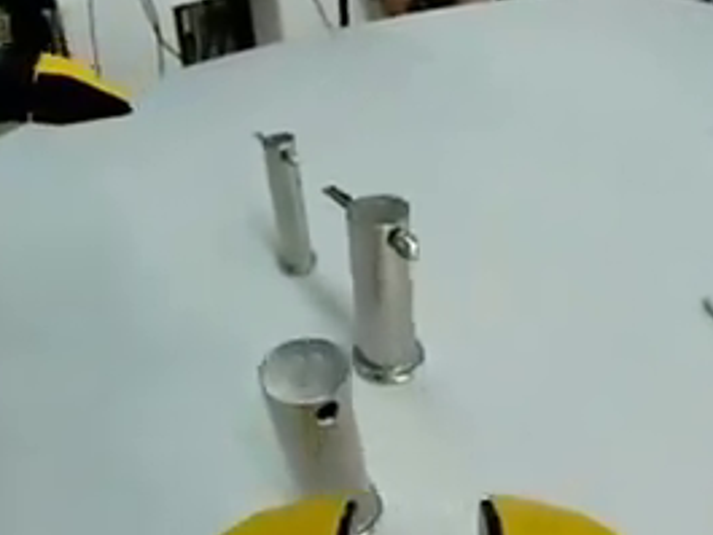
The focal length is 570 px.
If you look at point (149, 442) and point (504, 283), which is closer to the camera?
point (149, 442)

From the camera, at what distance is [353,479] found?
0.138 metres

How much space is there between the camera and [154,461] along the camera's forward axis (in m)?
0.180

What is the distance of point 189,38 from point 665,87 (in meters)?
1.945

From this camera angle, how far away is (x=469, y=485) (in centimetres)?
16.4

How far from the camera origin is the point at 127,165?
38.2cm

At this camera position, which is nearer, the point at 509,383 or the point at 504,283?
the point at 509,383

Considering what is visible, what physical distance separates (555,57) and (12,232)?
494 millimetres

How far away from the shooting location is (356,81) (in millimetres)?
476

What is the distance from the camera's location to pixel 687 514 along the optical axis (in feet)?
0.463

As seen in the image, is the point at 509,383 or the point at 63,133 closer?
the point at 509,383

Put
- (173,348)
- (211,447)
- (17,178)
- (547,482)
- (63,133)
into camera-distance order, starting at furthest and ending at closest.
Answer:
(63,133)
(17,178)
(173,348)
(211,447)
(547,482)

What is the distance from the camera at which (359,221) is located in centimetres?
16.8

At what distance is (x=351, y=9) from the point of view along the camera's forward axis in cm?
210.5

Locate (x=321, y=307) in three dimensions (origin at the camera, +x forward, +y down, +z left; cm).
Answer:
(23.9, 1.7, 1.5)

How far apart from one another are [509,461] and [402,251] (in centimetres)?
7.5

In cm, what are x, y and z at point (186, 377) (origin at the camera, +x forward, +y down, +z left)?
(21.2, 4.3, 6.6)

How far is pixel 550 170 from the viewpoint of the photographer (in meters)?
0.320

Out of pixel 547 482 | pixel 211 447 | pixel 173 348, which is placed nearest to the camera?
pixel 547 482

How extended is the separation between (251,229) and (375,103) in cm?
18.4

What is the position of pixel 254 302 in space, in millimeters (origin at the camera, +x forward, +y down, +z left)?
(246, 15, 44)

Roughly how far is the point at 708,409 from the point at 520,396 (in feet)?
0.230

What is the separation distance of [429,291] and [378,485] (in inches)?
3.80
